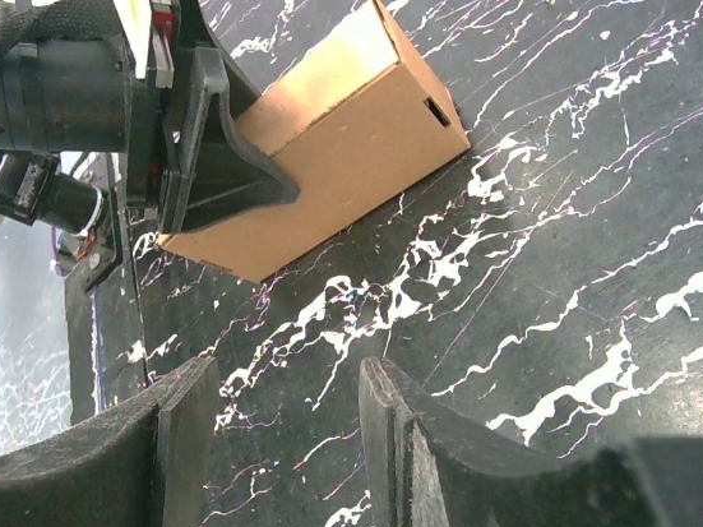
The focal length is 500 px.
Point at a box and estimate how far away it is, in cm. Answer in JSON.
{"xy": [360, 121], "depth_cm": 26.3}
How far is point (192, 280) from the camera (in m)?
0.449
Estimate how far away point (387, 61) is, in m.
0.236
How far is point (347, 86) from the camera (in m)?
0.247
